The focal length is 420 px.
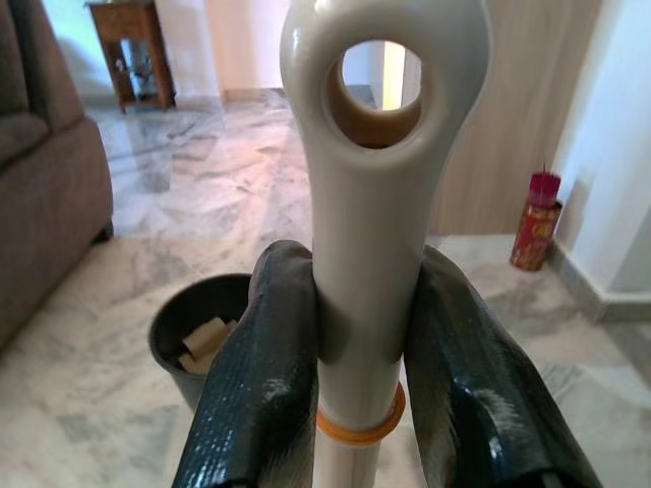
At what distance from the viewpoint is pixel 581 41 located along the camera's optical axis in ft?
3.504

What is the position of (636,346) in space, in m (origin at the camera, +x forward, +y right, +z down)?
(1.024, 0.770, 0.258)

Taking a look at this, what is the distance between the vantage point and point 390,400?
0.334ft

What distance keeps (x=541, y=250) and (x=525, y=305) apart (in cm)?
18.8

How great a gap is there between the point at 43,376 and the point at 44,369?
0.024 meters

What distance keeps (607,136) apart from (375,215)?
3.986 feet

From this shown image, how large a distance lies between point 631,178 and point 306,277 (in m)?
1.136

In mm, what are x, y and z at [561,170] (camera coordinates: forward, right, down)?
(1231, 703, -214)

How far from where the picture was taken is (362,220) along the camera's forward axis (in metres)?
0.066

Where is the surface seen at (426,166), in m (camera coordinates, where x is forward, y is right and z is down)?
(0.064, 0.015, -0.012)

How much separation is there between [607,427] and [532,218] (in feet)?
1.827

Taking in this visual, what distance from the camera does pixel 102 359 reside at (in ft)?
3.429

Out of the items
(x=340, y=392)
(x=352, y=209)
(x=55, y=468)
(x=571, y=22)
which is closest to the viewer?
(x=352, y=209)

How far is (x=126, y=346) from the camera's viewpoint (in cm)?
108.2

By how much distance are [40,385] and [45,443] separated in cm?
16.0

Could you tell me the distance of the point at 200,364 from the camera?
875 millimetres

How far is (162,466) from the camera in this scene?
2.742ft

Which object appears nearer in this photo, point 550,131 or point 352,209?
point 352,209

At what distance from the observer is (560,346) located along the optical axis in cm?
103.2

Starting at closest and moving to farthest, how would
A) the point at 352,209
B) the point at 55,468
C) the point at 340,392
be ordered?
the point at 352,209 < the point at 340,392 < the point at 55,468

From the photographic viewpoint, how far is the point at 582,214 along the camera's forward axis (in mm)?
1132

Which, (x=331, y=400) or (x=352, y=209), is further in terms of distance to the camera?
(x=331, y=400)

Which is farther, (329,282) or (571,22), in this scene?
(571,22)
